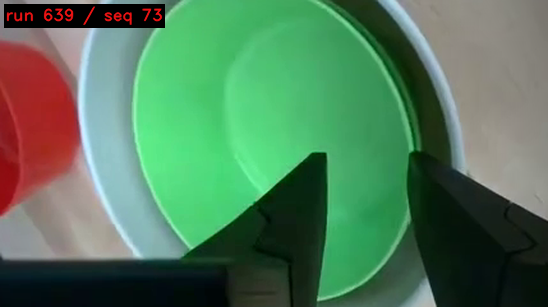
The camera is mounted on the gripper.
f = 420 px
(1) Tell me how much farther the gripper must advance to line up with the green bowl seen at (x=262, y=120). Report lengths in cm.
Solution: 8.2
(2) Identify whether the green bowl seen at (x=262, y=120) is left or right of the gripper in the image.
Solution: left
